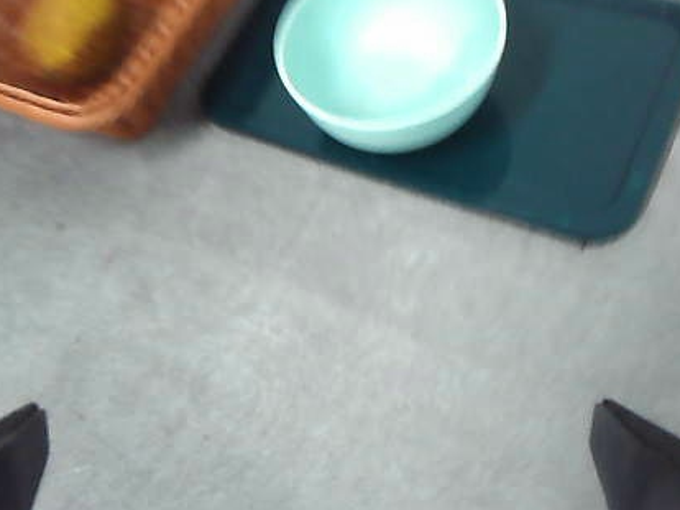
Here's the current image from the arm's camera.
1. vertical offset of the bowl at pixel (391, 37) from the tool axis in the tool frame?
up by 3.0 cm
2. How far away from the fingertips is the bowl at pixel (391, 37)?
34.7 cm
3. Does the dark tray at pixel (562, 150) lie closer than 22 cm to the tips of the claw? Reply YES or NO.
NO
